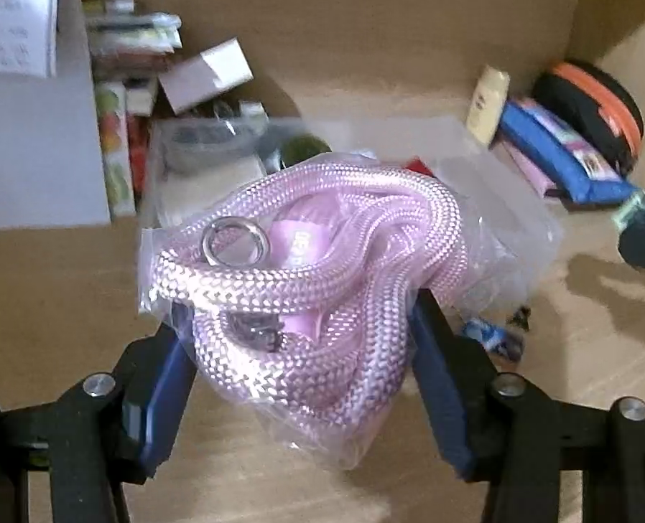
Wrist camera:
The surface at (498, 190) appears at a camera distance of 318 mm.
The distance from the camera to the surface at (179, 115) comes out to 334 mm.
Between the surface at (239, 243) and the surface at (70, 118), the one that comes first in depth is the surface at (239, 243).
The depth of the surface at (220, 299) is 98 mm.
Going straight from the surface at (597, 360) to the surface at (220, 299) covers 302 mm.
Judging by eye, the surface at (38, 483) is 172 mm from the camera.
